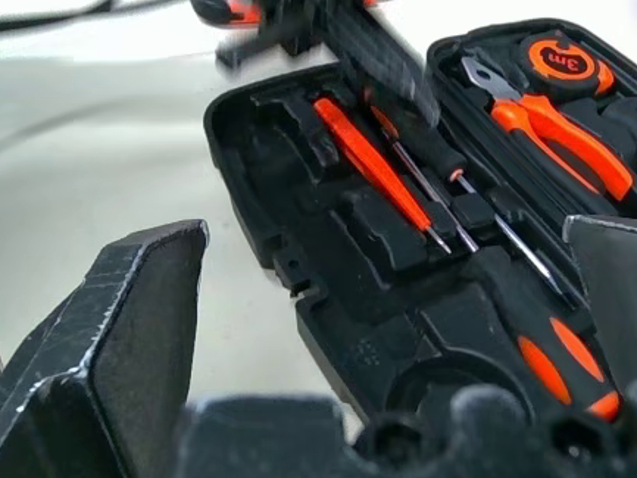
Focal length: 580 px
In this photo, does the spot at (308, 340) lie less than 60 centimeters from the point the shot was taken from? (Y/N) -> Y
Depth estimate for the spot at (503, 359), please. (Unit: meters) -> approximately 0.236 meters
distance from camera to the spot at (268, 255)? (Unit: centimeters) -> approximately 26.8 centimeters
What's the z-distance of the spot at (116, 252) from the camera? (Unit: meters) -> approximately 0.076 meters
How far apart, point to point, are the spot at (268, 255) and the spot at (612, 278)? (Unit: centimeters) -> approximately 19.6 centimeters
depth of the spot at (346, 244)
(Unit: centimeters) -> approximately 27.8 centimeters
